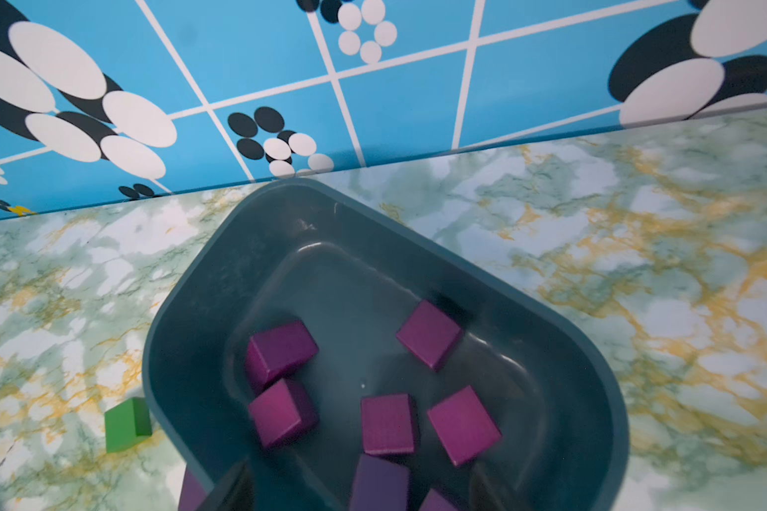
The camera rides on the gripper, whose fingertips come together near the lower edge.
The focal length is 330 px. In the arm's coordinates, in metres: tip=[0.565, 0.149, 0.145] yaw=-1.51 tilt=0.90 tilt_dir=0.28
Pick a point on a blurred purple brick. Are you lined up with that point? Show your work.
Blurred purple brick: pixel (376, 499)
Where the gripper would land, going straight down: (400, 465)
Offset right in the image ≈ -0.013 m
Offset up in the image ≈ -0.016 m
Image right, in the arm's axes = (cos(yaw), sin(yaw)) = (cos(-1.51), sin(-1.51)) = (0.061, -0.998)
Image up, in the arm's axes = (-sin(yaw), cos(yaw)) = (0.998, 0.061)
Move = offset right · image right + offset up · image up = -0.013 · (0.061, -0.998) + (-0.016) · (0.998, 0.061) = (-0.017, 0.012) m
New position = tip + move = (0.565, 0.149) + (-0.017, 0.012) = (0.548, 0.161) m
Distance to move = √((-0.017)² + 0.012²) = 0.021 m
Lined up (within 0.02 m)? 0.021 ≥ 0.02, so no
